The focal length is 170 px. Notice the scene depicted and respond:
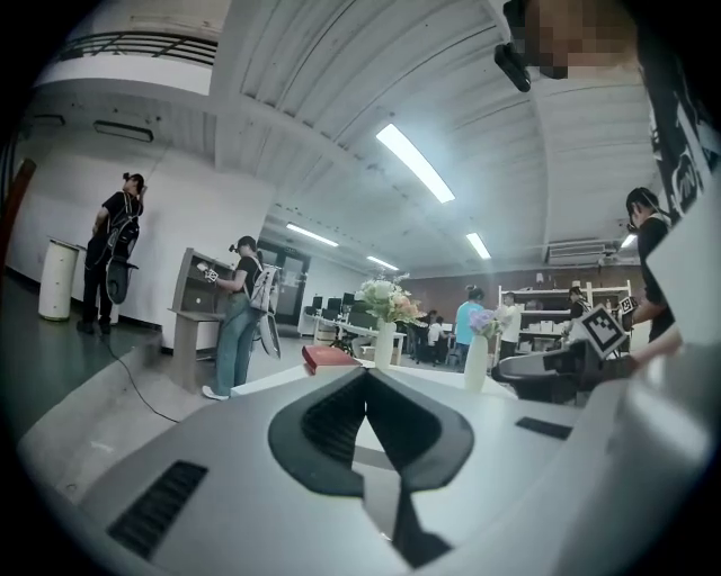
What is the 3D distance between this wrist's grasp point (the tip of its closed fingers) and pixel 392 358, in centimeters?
285.7

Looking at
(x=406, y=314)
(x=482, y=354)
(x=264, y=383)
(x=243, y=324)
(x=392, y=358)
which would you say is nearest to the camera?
(x=264, y=383)

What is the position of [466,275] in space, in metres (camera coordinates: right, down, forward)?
(2.946, -0.350, 4.403)

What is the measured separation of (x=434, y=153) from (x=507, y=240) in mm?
2722

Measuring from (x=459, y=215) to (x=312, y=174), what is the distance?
100.61 inches

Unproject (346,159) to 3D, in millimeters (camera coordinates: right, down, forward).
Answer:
(-208, -1599, 1821)

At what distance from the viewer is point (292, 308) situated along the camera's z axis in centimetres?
503.6

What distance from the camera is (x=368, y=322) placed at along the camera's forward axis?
2814 millimetres

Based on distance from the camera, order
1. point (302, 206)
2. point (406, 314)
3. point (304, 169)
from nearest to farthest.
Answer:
point (406, 314) → point (304, 169) → point (302, 206)

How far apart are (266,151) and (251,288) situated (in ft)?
6.399

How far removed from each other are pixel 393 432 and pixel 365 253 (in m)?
4.842

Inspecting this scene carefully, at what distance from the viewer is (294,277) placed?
5.148 m

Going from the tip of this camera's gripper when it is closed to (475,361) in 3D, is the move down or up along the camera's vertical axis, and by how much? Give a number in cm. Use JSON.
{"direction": "down", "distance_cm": 20.3}

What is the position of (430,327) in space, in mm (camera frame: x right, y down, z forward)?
(1654, 997, 3944)

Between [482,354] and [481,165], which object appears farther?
[481,165]

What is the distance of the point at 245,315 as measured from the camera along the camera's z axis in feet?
4.313

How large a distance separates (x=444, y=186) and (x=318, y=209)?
7.985 feet

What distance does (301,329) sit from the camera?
5.019 m

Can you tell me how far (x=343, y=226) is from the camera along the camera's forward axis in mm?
3795

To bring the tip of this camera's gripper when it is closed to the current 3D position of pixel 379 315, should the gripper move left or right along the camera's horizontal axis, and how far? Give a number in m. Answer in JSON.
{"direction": "right", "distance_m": 0.059}

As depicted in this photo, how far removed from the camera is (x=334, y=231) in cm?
406.2

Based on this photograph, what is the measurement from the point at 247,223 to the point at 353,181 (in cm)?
173.8

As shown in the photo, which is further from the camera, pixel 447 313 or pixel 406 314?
pixel 447 313

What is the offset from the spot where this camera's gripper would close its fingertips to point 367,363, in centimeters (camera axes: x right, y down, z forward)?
(1.4, 31.1, 65.7)

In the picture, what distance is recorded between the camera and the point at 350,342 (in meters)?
3.362

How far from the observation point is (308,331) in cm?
511.7

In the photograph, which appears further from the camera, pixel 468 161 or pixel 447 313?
pixel 447 313
